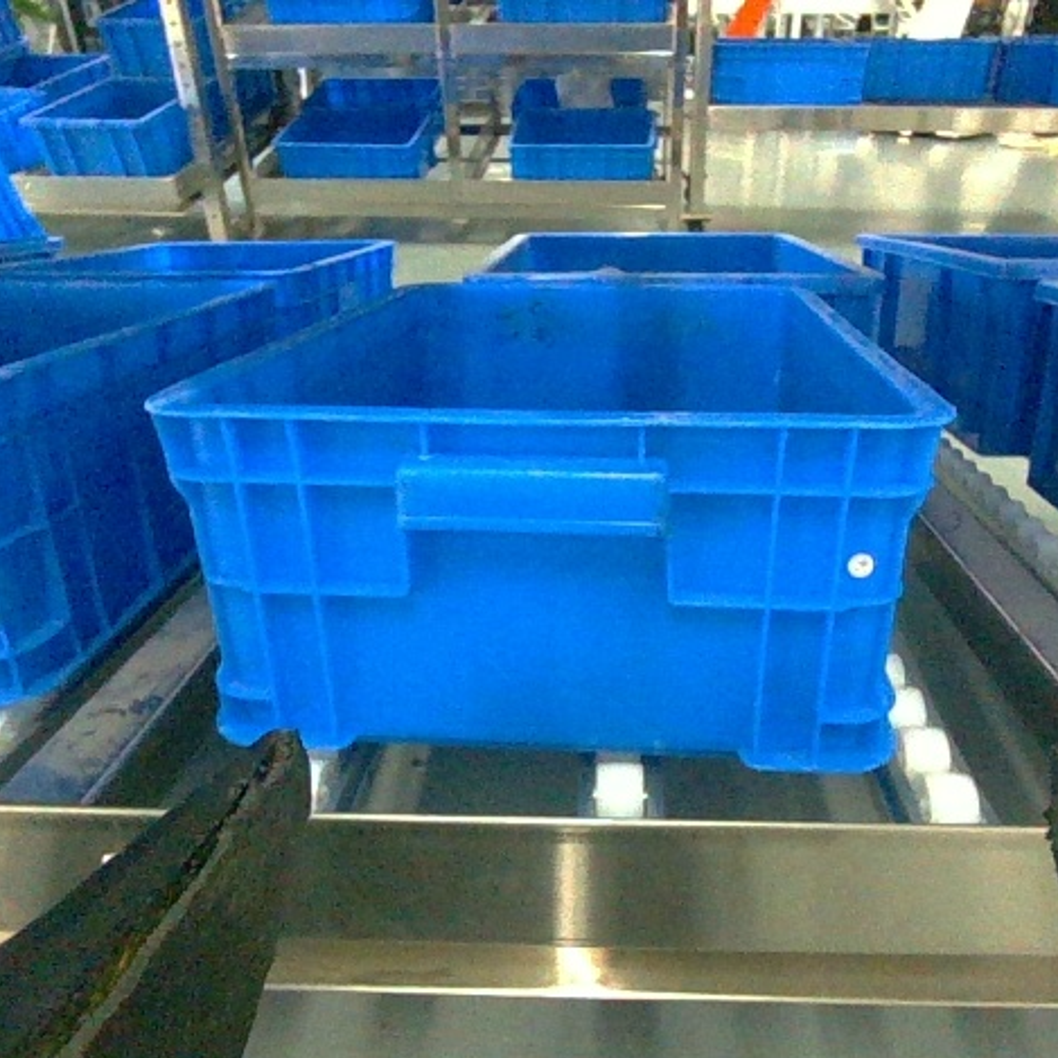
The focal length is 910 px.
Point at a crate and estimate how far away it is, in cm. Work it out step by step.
Location: (506, 513)
Edge pixels: (188, 500), (904, 534)
Span in pixels = √((904 - 188)² + (534 - 500)²) = 717 px
True span ≈ 28.8 cm
Distance = focal length · true span / span in pixels = 910 · 28.8 / 717 = 36.6 cm
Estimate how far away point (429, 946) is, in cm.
37.2
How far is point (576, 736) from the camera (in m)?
0.404
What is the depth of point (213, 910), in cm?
7.8
